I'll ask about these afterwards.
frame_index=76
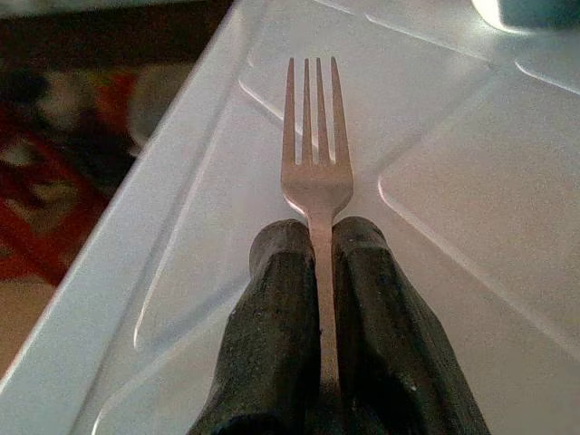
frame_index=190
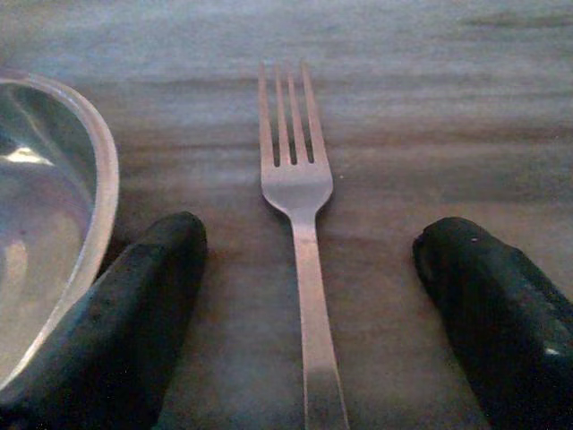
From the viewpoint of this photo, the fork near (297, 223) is 10cm away.
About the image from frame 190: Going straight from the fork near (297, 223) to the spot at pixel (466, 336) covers 5cm.
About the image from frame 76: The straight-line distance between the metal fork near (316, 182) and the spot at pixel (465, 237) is 5cm.
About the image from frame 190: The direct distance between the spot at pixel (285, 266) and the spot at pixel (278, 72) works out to 9cm.
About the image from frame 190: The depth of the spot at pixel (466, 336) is 8cm.
